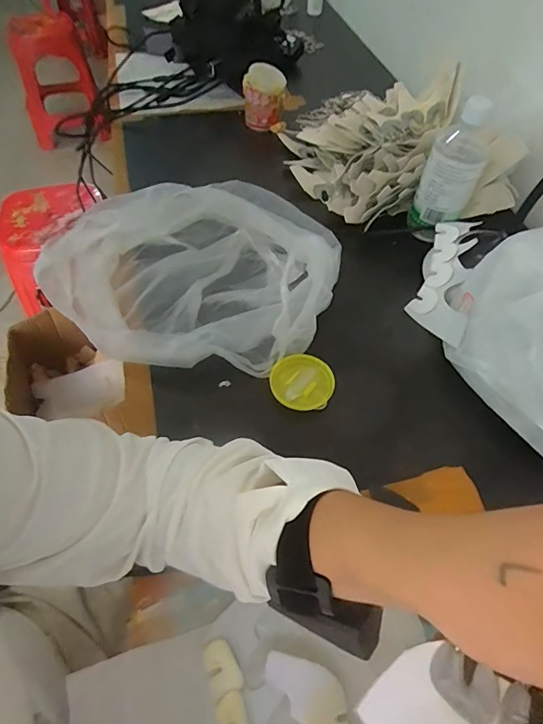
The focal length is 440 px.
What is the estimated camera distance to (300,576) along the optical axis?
0.226 meters

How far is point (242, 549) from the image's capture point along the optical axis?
242 mm

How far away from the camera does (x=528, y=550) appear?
0.157 m

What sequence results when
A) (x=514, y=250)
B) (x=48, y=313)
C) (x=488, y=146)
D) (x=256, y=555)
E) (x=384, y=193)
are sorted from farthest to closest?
(x=48, y=313), (x=384, y=193), (x=488, y=146), (x=514, y=250), (x=256, y=555)

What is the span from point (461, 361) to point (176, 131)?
0.692 meters

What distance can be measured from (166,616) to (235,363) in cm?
24.3

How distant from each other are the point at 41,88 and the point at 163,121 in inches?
66.63

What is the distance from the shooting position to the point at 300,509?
221 millimetres

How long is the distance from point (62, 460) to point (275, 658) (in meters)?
0.213

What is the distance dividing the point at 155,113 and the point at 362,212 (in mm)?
426

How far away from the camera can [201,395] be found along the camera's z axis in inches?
18.60

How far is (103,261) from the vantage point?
1.796 ft

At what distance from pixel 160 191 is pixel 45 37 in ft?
5.530

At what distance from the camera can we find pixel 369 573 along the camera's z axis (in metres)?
0.186

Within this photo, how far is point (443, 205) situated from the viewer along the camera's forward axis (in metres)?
0.571

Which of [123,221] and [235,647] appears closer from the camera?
[235,647]

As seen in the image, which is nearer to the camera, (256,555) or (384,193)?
(256,555)

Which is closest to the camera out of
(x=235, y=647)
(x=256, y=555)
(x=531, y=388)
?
(x=256, y=555)

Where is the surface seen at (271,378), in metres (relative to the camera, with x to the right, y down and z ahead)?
(0.000, 0.018, 0.473)

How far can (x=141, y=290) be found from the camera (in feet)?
1.663

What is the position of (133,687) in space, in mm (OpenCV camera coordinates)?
(-99, 234, 314)

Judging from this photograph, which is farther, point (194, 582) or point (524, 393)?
point (524, 393)

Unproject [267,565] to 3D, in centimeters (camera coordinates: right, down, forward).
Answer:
(-0.2, 10.9, 23.5)
